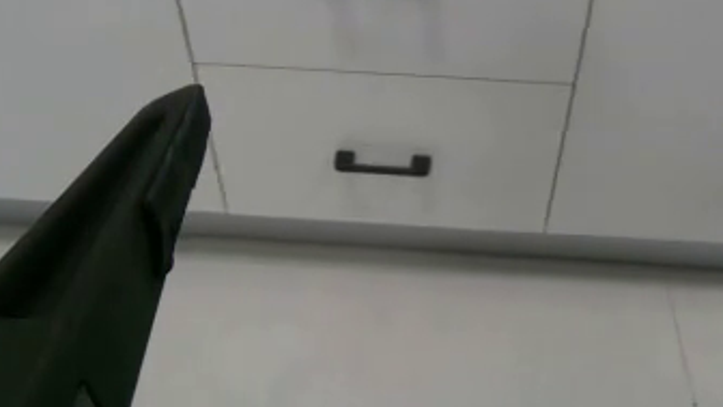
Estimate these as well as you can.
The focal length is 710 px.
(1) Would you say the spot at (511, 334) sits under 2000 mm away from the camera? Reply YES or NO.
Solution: YES
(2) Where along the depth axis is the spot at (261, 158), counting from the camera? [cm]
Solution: I'd estimate 76.6 cm.
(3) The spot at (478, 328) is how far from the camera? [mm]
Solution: About 821 mm.
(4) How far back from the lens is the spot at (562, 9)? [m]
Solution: Estimated at 0.592 m.
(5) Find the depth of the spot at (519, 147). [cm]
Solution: It's roughly 70.6 cm from the lens.
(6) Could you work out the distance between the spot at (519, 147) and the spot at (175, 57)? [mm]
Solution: 351 mm
